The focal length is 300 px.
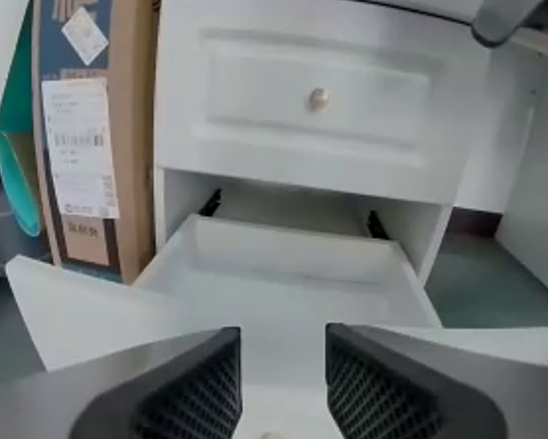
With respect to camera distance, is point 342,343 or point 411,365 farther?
point 342,343

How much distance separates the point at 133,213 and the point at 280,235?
0.726 ft

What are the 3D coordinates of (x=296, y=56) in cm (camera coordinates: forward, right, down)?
(29.2, 2.4, -17.7)

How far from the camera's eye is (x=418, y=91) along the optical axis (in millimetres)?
294

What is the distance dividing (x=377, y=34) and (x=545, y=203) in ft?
3.053

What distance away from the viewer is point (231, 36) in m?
0.288

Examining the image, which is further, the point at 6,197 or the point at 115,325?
the point at 6,197

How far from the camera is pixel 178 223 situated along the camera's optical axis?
0.463 metres

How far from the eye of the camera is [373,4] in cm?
25.9

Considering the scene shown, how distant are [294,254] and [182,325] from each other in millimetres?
370

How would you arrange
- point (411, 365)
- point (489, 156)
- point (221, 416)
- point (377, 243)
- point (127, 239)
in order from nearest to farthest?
point (411, 365) → point (221, 416) → point (127, 239) → point (377, 243) → point (489, 156)

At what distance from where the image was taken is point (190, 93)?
31.9cm

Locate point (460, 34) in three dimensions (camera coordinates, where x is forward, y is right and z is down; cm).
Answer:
(26.0, 20.8, -20.4)

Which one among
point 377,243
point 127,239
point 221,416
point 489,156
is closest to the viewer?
point 221,416

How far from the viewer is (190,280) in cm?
44.4

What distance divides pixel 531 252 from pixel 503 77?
1.960 ft

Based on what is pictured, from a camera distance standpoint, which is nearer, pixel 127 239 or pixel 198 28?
pixel 198 28

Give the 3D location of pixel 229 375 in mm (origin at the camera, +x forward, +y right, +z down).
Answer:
(106, -17, 58)

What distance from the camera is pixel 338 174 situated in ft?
1.126

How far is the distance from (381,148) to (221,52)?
213 mm

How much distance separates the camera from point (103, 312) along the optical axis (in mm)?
120

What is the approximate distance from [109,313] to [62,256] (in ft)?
1.276

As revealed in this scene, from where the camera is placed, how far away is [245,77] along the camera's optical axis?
30.7cm
